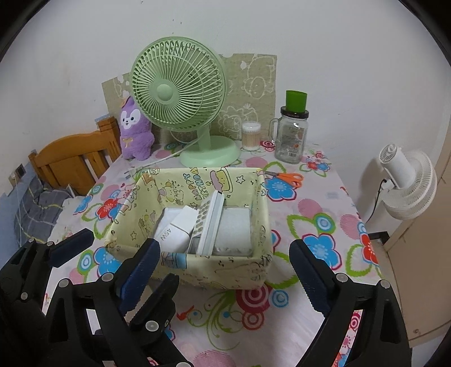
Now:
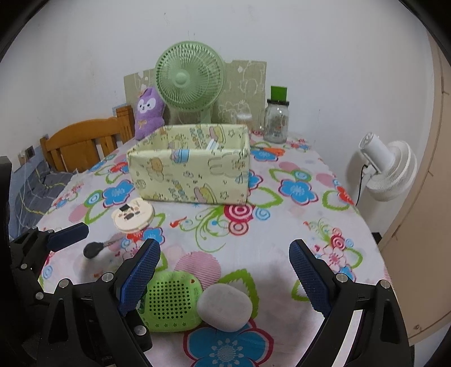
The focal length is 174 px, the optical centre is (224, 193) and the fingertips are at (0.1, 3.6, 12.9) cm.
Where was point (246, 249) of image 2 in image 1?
[263, 347]
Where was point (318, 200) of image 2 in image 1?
[341, 264]
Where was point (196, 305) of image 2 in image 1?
out of view
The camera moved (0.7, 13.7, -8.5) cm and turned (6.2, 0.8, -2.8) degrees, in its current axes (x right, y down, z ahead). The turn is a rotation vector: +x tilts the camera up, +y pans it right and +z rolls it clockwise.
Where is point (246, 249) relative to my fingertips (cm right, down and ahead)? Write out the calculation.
Same point in image 1: (263, 347)
Lens distortion: too large to triangulate
Estimated depth ~ 21.7 cm
Right of the camera ~ 2.9 cm
Down from the camera ~ 7.3 cm
Offset = (right, down, depth) - fingertips = (2.9, 7.3, 21.7) - (0.1, 3.6, 12.9) = (2.8, 3.7, 8.8) cm
Between the fingers? no
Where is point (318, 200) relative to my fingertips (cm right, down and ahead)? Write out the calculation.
Same point in image 1: (341, 264)
Lens distortion: too large to triangulate
Estimated depth ~ 29.2 cm
Right of the camera ~ 17.7 cm
Down from the camera ~ 1.3 cm
Offset = (right, down, depth) - fingertips = (17.7, 1.3, 29.2) - (0.1, 3.6, 12.9) = (17.6, -2.3, 16.3) cm
Between the fingers? no
